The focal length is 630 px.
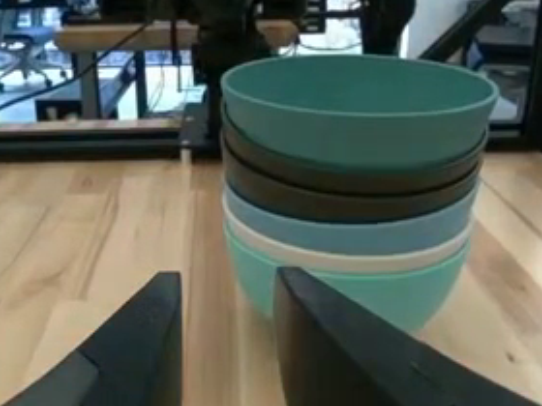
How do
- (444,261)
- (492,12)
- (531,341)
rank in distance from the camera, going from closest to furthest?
(444,261) → (531,341) → (492,12)

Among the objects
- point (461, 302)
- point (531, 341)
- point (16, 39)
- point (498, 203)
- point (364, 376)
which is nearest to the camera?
point (364, 376)

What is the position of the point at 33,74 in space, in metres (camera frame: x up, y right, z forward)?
(1.040, -1.913, 4.804)

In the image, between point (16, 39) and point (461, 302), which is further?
point (16, 39)

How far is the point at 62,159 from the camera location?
2.438 ft

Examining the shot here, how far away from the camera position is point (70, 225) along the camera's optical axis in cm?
57.1

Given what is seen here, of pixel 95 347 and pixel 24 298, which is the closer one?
pixel 95 347

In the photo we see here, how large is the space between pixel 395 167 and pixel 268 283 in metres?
0.100

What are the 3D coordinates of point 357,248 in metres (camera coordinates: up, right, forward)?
(-0.023, 0.042, 0.332)

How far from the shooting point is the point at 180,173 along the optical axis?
0.707 meters

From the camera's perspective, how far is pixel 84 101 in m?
2.015

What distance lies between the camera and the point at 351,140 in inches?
12.17

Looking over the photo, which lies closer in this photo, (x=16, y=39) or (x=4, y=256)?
(x=4, y=256)

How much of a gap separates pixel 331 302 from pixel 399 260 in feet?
0.825

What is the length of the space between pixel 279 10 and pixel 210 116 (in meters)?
0.232

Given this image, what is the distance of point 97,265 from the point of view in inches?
19.70

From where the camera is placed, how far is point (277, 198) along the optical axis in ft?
1.102

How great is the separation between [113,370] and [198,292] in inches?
15.98

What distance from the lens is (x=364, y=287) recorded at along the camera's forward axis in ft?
1.120

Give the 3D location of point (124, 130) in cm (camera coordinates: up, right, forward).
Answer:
(9.6, -19.4, 80.6)

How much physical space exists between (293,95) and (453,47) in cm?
38.1

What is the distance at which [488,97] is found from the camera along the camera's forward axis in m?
0.357

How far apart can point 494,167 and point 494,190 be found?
0.078m
